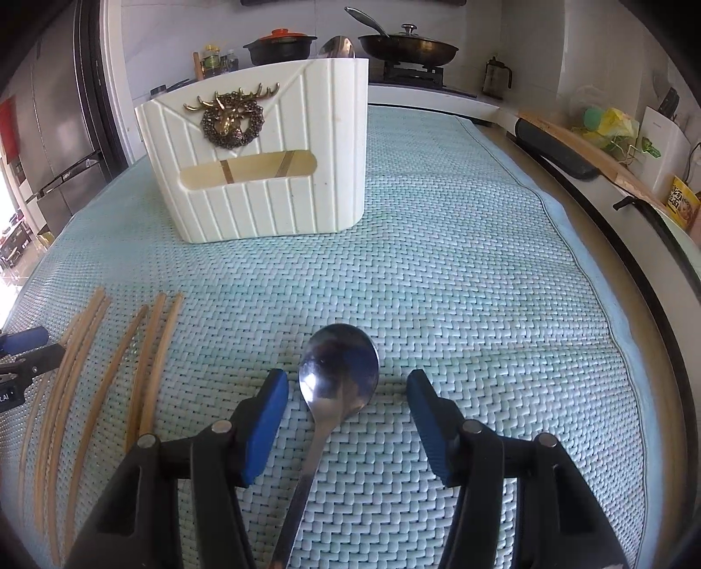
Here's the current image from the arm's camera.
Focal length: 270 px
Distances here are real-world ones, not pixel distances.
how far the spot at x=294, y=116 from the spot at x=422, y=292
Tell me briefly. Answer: Roughly 0.130 m in a straight line.
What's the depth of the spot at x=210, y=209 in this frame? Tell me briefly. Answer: 0.169 m from the camera.
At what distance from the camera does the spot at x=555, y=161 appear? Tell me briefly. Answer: Around 0.295 m.
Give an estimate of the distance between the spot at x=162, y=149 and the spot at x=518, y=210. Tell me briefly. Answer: Roughly 0.320 m in a straight line.
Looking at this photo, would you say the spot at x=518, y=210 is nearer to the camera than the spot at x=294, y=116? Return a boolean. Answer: False
